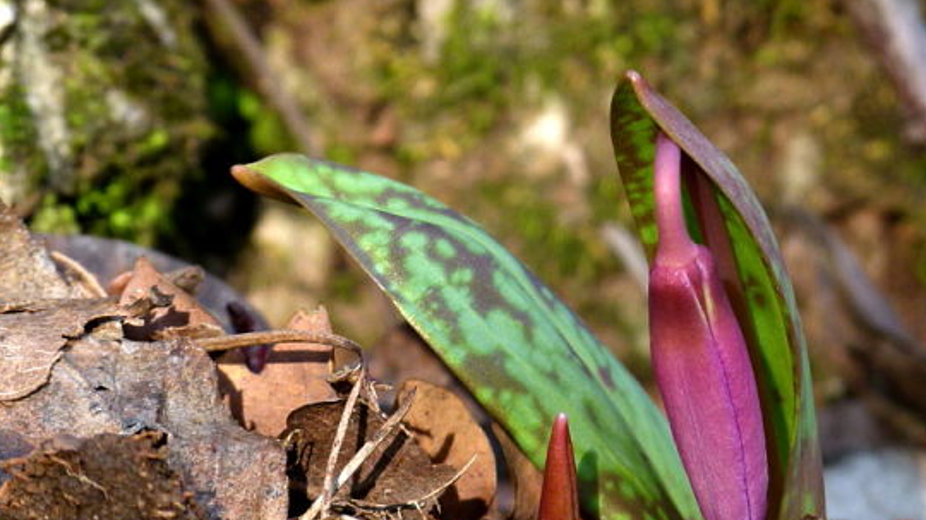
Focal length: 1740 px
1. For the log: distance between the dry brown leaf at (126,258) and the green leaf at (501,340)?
approx. 6.7 centimeters
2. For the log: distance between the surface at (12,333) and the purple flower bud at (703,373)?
approx. 7.6 centimeters
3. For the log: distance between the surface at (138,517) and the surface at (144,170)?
approx. 14.0 centimeters
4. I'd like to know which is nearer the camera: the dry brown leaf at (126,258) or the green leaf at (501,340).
the green leaf
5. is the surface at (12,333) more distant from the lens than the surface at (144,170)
no
